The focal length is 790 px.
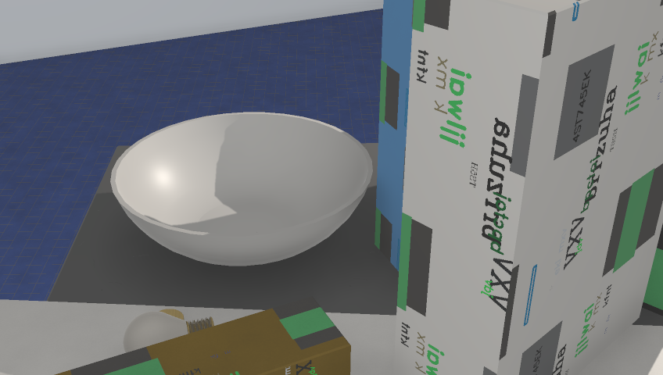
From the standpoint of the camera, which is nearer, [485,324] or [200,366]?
[485,324]

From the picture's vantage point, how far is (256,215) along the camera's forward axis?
1.785 ft

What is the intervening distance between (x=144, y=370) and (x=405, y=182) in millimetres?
148

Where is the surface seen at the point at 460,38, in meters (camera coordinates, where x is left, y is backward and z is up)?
(-0.047, -0.289, 0.055)

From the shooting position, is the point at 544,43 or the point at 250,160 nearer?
the point at 544,43

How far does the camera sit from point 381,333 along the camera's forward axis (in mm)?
442

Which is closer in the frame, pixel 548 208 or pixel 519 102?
pixel 519 102

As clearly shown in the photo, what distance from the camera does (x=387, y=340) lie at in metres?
0.437

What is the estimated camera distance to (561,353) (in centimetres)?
38.5

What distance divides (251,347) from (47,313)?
0.150 m

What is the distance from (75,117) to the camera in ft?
7.758

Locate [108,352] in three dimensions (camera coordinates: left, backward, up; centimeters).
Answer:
(12.1, -42.8, -9.0)

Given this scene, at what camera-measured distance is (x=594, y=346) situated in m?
0.416

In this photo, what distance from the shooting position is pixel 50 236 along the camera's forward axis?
180.3 cm

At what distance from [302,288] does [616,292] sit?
0.179 meters

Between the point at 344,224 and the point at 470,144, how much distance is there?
0.246 m

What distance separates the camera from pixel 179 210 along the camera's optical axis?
541 millimetres
